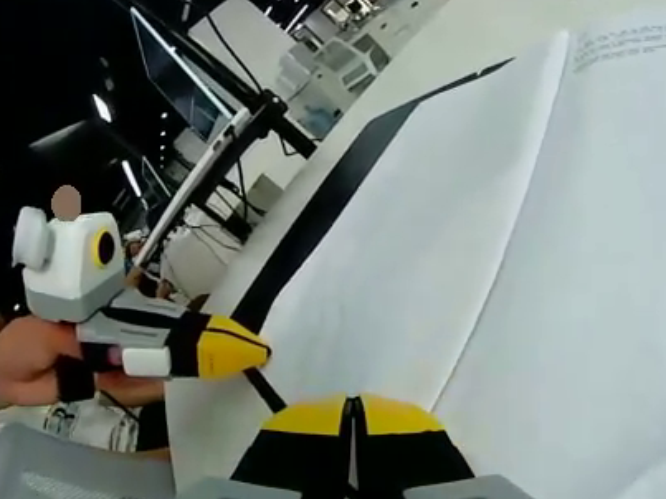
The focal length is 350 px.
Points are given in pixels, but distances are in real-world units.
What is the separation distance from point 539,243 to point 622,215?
1.33 inches

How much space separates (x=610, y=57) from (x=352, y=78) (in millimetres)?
3296

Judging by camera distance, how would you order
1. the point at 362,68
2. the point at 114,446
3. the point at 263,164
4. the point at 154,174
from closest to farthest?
the point at 114,446, the point at 154,174, the point at 263,164, the point at 362,68

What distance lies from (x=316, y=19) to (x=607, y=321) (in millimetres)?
5812

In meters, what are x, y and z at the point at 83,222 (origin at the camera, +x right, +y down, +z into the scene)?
(-0.165, -0.018, 0.188)

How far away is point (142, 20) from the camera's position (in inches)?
14.11

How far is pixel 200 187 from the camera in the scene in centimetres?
47.7

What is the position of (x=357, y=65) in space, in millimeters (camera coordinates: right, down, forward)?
(214, -1678, 2867)

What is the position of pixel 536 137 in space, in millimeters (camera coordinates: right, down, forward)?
(102, -56, 148)

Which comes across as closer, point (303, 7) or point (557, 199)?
point (557, 199)

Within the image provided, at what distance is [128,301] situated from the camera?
0.756ft

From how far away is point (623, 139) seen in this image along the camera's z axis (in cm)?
10.0

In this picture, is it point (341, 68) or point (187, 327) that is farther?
point (341, 68)

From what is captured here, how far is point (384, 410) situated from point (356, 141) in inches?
14.52

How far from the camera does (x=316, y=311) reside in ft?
0.706

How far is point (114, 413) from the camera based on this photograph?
0.780 meters

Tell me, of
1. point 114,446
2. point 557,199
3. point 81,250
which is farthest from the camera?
point 114,446

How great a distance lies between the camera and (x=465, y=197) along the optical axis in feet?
0.554

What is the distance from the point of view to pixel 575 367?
7.4 centimetres

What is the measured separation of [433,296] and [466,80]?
24.2 cm

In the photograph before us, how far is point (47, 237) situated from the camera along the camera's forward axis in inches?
6.61

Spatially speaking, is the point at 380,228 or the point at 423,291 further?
the point at 380,228

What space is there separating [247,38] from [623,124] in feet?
16.197
